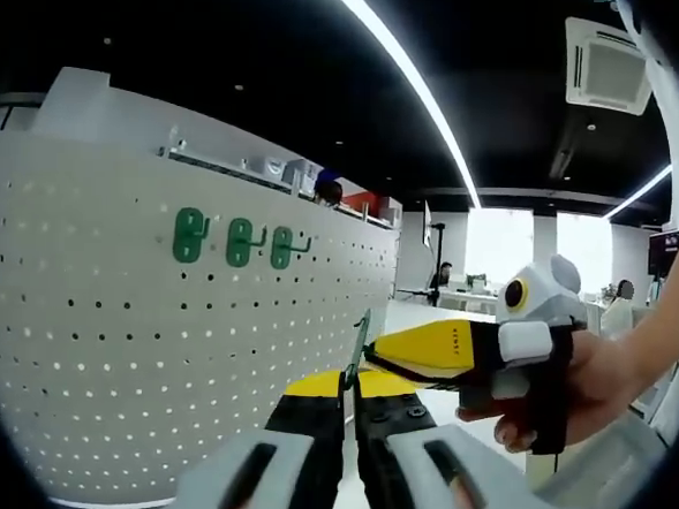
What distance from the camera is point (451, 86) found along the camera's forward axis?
1.90 metres

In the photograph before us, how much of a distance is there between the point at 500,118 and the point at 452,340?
322.4 centimetres

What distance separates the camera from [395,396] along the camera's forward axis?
0.248 feet

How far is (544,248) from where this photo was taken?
3.86 m

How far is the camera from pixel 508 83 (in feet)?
5.00

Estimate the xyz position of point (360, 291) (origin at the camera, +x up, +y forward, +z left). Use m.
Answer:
(-0.059, 0.382, -0.033)

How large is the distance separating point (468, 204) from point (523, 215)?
1.37 meters

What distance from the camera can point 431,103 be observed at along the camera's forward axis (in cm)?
192.7

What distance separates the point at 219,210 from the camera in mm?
193

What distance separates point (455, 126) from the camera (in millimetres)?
2574

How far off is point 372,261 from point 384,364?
0.30m

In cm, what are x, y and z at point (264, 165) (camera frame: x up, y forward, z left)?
(99.0, 249.6, 83.5)

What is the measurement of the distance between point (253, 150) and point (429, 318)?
2721 millimetres

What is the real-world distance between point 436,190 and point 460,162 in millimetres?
1570

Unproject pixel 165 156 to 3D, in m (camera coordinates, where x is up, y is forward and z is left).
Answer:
(0.812, 1.513, 1.439)

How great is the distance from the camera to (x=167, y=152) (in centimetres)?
153.4

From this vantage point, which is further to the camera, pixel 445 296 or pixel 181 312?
pixel 445 296

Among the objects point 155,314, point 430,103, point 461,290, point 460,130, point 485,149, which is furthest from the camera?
point 461,290

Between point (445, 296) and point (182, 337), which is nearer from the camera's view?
point (182, 337)

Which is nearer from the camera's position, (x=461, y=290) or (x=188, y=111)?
(x=188, y=111)

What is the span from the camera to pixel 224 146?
241.2 cm

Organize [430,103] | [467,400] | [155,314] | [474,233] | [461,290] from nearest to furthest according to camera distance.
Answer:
[467,400] < [155,314] < [430,103] < [461,290] < [474,233]

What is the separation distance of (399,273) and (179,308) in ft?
18.01
